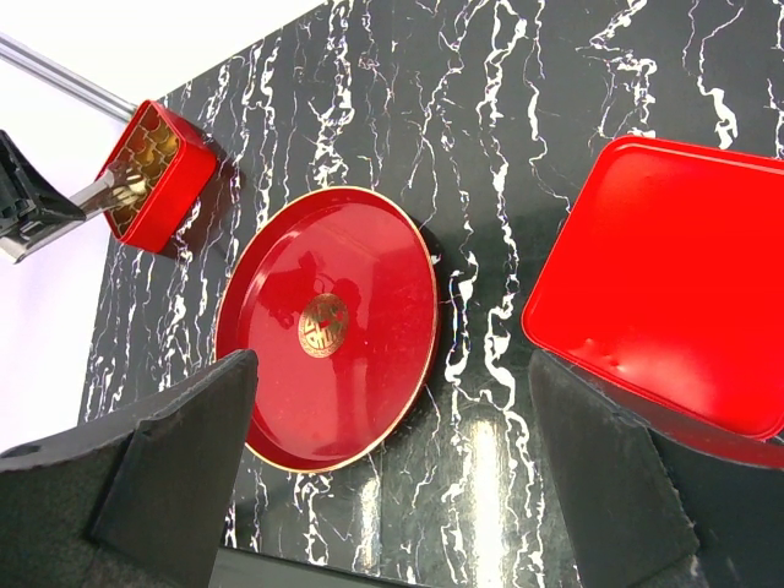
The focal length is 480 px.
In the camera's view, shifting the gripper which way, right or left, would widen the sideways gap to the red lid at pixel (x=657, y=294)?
left
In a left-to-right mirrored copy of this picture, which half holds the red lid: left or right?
left
